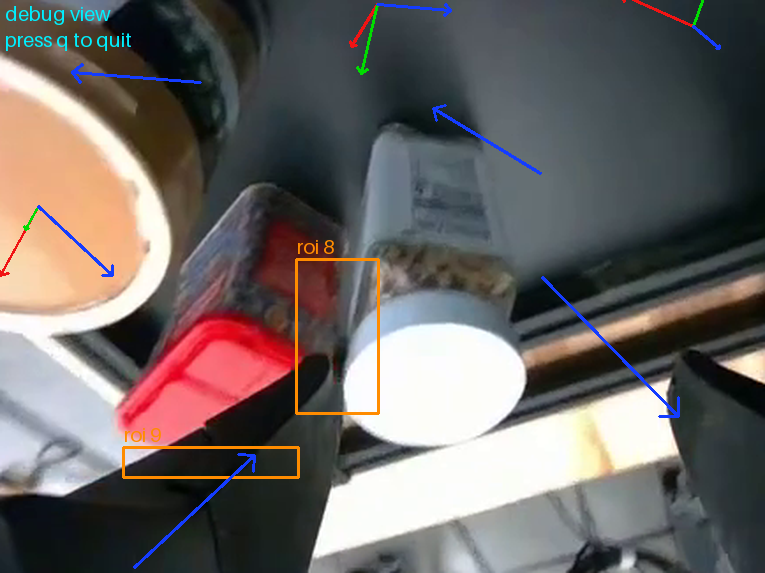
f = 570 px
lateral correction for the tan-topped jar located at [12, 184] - Left: 98 millimeters
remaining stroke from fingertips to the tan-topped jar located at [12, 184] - 18 millimeters
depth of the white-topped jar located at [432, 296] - 155 millimeters
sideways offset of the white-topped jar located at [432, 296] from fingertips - Left: 15 millimeters
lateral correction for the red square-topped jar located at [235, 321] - Left
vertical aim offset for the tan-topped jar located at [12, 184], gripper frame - Up: 36 millimeters
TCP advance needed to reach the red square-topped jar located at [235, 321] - 66 millimeters
